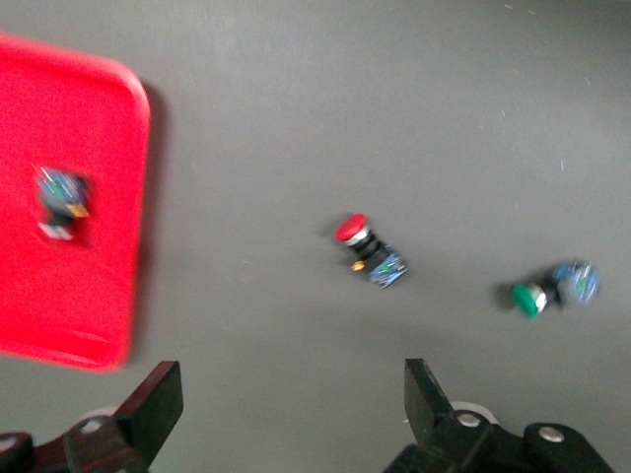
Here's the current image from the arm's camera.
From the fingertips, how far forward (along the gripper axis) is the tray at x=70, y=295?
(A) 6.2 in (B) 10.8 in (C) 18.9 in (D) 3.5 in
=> B
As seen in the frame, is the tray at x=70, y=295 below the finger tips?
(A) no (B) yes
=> A
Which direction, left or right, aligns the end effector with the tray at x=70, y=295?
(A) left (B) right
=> A
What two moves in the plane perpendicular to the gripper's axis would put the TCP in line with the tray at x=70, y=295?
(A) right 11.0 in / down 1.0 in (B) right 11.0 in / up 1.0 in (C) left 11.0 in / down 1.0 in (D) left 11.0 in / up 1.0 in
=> C
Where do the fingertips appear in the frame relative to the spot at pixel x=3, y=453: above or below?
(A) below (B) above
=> B
